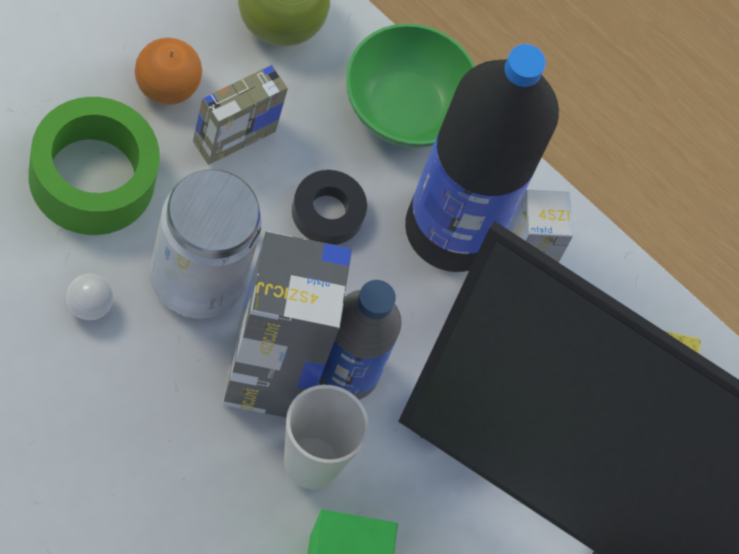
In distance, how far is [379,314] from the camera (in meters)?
2.184

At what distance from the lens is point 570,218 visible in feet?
7.254

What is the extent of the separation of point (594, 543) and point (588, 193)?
125.5 centimetres

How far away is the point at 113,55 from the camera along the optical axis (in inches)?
95.35

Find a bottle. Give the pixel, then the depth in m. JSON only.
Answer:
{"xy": [363, 339], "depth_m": 2.211}

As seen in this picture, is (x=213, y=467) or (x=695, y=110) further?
(x=695, y=110)

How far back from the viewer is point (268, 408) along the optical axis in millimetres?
2291

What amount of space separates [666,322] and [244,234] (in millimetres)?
419

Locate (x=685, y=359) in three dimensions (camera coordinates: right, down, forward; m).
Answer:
(0.222, 0.058, 1.879)

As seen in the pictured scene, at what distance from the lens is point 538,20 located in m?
3.501

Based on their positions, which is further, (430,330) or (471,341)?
(430,330)

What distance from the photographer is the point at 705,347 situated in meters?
2.397

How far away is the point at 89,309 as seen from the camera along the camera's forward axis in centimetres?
228.2

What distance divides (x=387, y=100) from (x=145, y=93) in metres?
0.224

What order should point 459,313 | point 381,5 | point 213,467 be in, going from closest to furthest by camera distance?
1. point 459,313
2. point 213,467
3. point 381,5

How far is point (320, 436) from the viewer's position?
7.520 ft

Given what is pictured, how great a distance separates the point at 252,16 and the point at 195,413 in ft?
1.214

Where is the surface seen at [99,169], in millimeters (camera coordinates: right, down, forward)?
(-239, -95, 2373)
